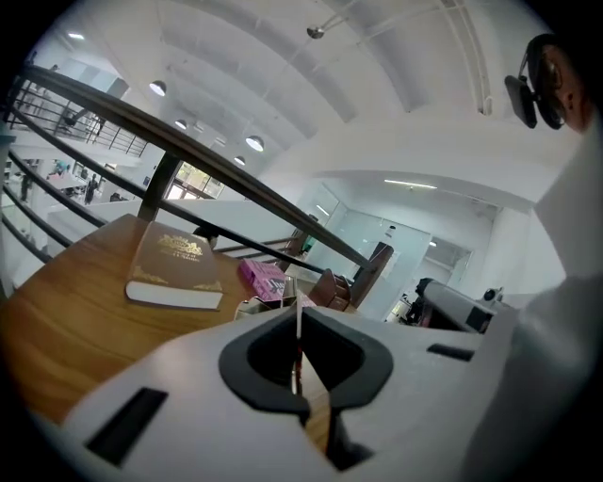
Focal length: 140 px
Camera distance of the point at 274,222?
Around 6.7 feet.
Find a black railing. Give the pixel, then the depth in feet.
187,152, 1.0 feet
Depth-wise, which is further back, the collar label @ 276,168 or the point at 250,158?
The camera can't see the collar label from here.
